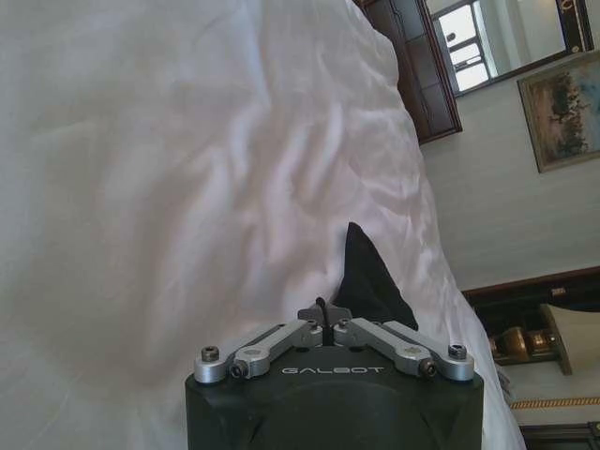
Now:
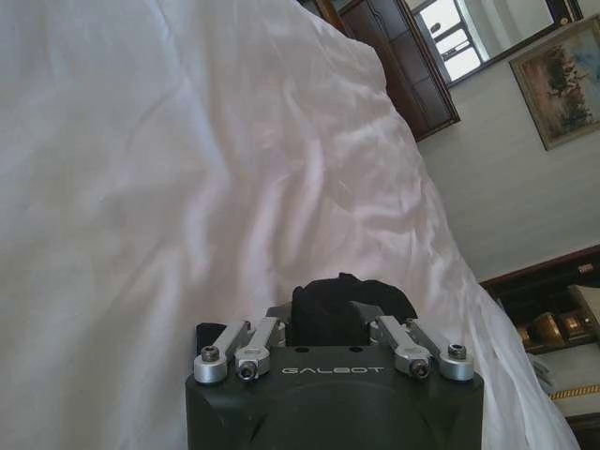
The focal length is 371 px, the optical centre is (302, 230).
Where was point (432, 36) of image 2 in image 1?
[447, 44]
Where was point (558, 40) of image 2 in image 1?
[567, 67]
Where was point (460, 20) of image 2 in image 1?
[476, 34]
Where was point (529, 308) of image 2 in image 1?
[499, 322]
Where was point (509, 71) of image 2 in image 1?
[516, 90]
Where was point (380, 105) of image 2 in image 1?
[391, 97]
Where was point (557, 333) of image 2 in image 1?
[523, 347]
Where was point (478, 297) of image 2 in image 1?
[456, 298]
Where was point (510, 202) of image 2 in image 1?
[497, 218]
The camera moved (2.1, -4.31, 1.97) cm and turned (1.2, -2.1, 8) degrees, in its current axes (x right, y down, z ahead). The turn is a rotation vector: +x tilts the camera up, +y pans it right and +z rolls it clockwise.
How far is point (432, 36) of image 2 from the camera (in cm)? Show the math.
Match in image 1: (447, 44)
Lens distortion: small
With the camera's turn undone = (447, 44) rotated by (-1.2, 2.1, -8) degrees = (434, 32)
Disparity in y = 32 − 36 = -4 px, too small to triangulate
Estimated depth ≈ 294.9 cm
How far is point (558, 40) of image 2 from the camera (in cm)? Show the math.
Match in image 1: (567, 67)
Lens distortion: small
With the camera's turn undone = (567, 67) rotated by (-1.2, 2.1, -8) degrees = (560, 35)
Disparity in y = 35 − 40 = -5 px, too small to triangulate
Estimated depth ≈ 275.9 cm
